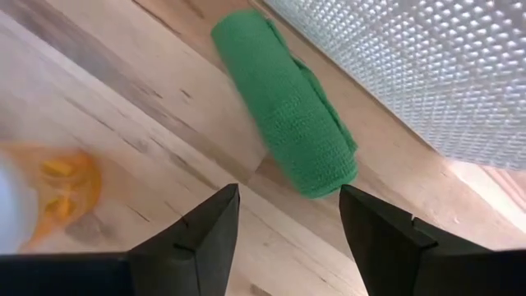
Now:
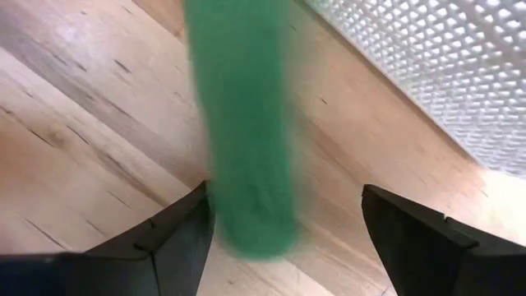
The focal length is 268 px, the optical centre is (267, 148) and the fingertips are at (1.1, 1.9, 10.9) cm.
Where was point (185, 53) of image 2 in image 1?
[229, 83]
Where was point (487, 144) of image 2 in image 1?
[440, 139]
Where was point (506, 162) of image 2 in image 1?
[453, 150]
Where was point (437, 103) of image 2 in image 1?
[405, 111]
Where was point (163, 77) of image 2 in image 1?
[215, 101]
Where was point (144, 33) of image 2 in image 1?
[200, 70]
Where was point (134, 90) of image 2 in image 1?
[195, 111]
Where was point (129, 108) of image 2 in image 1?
[192, 123]
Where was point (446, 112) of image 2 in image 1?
[411, 117]
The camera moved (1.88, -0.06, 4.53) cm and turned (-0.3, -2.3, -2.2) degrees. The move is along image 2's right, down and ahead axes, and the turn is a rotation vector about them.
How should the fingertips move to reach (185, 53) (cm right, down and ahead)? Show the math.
Match in image 1: (229, 83)
Lens distortion: small
Corrected for the turn = (229, 83) rotated by (0.3, 2.3, 2.2) degrees = (242, 81)
Disparity in x = 242 − 185 = 57 px
Pixels from centre = 242 − 267 = -25 px
Depth = (focal length × move right − pixels from centre × move ahead) ÷ disparity = (268 × 1.88 − (-25) × 4.53) ÷ 57 = (503.84 − (-113.25)) ÷ 57 = 617.09 ÷ 57 = 10.8 cm
Right of the camera = (x − centre x) × depth ÷ focal length = (185 − 267) × 10.8 ÷ 268 = -3.3 cm
Down from the camera = (y − centre y) × depth ÷ focal length = (53 − 148) × 10.8 ÷ 268 = -3.8 cm
From the fingertips = (right, down, depth) − fingertips = (-3.3, -3.8, 10.8) − (1.1, 1.9, 10.9) = (-4.4, -5.7, -0.1) cm
Between the fingers? no
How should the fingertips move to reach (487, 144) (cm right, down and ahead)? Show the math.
Match in image 1: (440, 139)
Lens distortion: small
Corrected for the turn = (440, 139) rotated by (0.3, 2.3, 2.2) degrees = (456, 144)
Disparity in x = 456 − 487 = -31 px
Pixels from centre = 456 − 267 = 189 px
Depth = (focal length × move right − pixels from centre × move ahead) ÷ disparity = (268 × 1.88 − 189 × 4.53) ÷ (-31) = (503.84 − 856.17) ÷ (-31) = -352.33 ÷ (-31) = 11.4 cm
Right of the camera = (x − centre x) × depth ÷ focal length = (487 − 267) × 11.4 ÷ 268 = 9.4 cm
Down from the camera = (y − centre y) × depth ÷ focal length = (144 − 148) × 11.4 ÷ 268 = -0.2 cm
From the fingertips = (right, down, depth) − fingertips = (9.4, -0.2, 11.4) − (1.1, 1.9, 10.9) = (8.3, -2.1, 0.5) cm
Between the fingers? no
